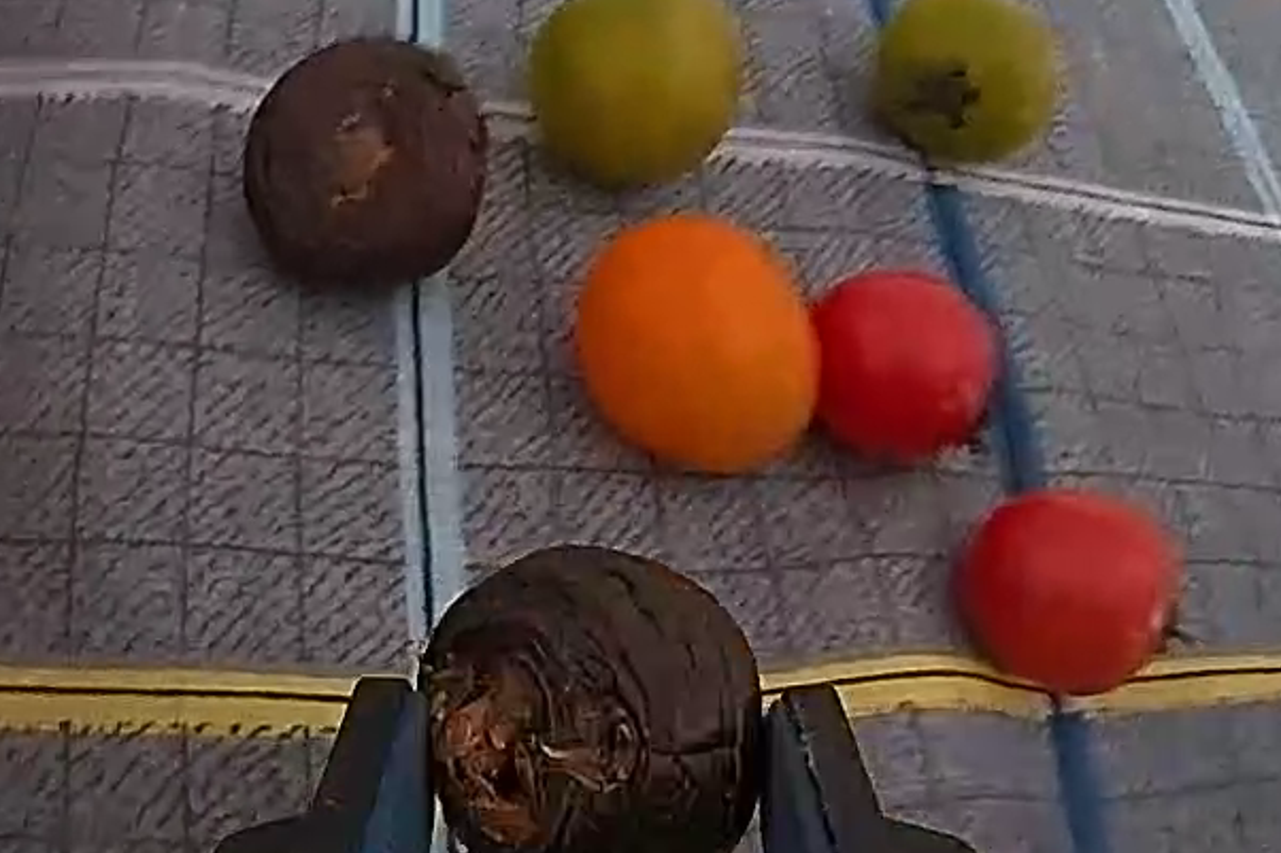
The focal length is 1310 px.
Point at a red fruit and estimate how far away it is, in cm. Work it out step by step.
Pixel: (905, 360)
Opposite edges: (902, 272), (910, 463)
Apparent span = √((910 - 902)² + (463 - 272)²) = 191 px
True span ≈ 3.0 cm
Distance from the camera = focal length × true span / apparent span = 1310 × 3.0 / 191 = 20.6 cm
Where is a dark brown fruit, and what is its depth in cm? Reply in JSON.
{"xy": [596, 764], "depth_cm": 10.4}
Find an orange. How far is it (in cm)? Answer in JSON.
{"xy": [696, 339], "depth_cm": 18.6}
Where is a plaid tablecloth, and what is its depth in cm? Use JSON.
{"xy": [1224, 132], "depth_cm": 29.7}
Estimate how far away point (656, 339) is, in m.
0.19
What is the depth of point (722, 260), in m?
0.19
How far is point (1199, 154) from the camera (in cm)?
28.8
